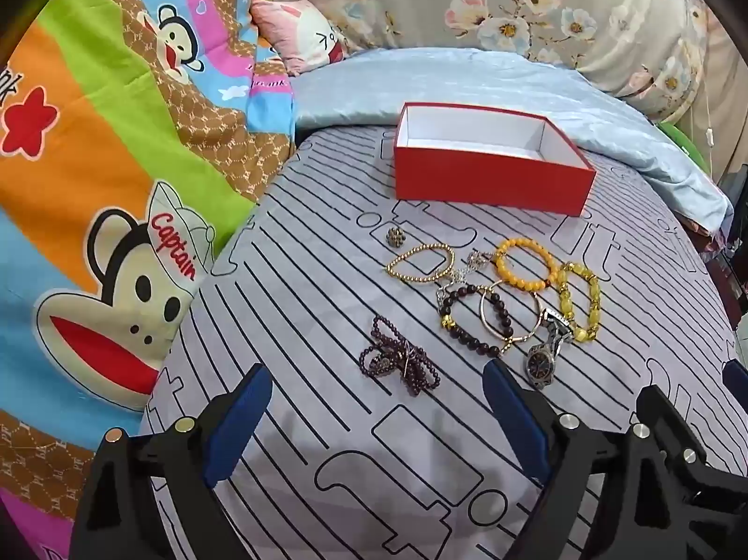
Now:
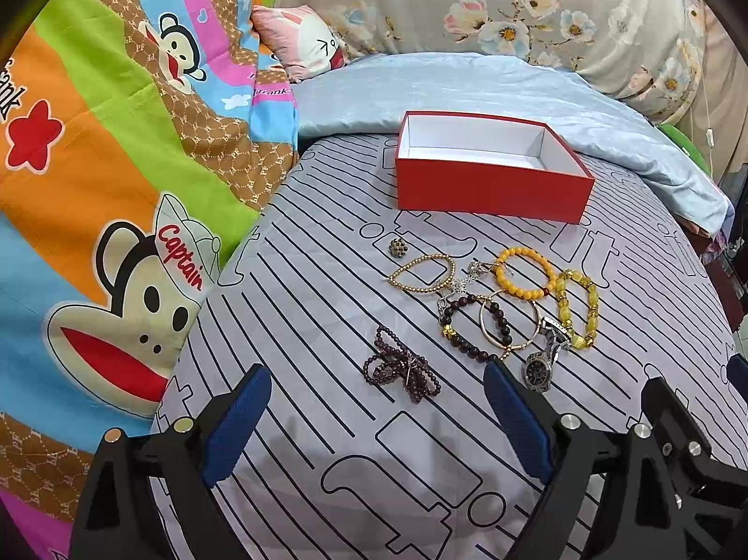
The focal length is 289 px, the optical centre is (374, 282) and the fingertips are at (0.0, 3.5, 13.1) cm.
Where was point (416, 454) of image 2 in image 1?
[414, 450]
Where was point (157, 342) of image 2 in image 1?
[148, 333]
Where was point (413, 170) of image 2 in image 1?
[412, 159]
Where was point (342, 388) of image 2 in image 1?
[337, 380]
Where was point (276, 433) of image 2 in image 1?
[269, 429]
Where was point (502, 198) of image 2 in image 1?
[502, 189]
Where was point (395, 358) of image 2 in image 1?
[392, 349]
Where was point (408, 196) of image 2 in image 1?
[406, 186]
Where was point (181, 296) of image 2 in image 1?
[173, 286]
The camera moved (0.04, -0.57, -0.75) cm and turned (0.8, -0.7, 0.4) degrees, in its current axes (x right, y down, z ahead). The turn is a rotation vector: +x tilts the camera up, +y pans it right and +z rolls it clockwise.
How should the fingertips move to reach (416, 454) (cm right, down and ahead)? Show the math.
Same point in image 1: (414, 450)
Lens distortion: too large to triangulate
Depth by eye ≈ 16.4 cm
Right of the camera ≈ 2.7 cm
Down from the camera ≈ 11.3 cm
Offset = (right, down, depth) - fingertips = (2.7, 11.3, 16.4) - (0.0, 3.5, 13.1) = (2.7, 7.8, 3.3) cm
Between the fingers? no
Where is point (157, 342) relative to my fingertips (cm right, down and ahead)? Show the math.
Same point in image 1: (148, 333)
Lens distortion: too large to triangulate
Depth by eye ≈ 21.0 cm
Right of the camera ≈ -20.4 cm
Down from the camera ≈ 5.7 cm
Offset = (right, down, depth) - fingertips = (-20.4, 5.7, 21.0) - (0.0, 3.5, 13.1) = (-20.4, 2.2, 7.9) cm
Between the fingers? no
